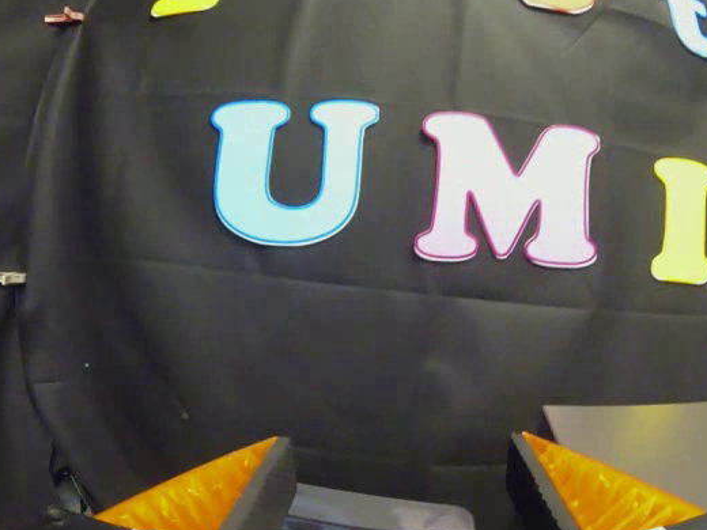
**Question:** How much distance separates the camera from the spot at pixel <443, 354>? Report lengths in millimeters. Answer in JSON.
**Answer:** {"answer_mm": 792}

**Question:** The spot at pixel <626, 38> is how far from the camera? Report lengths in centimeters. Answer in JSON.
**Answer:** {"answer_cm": 73.8}

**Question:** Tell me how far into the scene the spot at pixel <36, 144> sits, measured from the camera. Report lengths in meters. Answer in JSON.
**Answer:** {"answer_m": 0.806}

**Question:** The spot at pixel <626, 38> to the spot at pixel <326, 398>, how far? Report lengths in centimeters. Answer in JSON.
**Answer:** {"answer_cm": 109.9}

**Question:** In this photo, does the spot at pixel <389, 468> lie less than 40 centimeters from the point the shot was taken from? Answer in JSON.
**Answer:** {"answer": false}

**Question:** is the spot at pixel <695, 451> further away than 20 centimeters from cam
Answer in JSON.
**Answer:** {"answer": true}

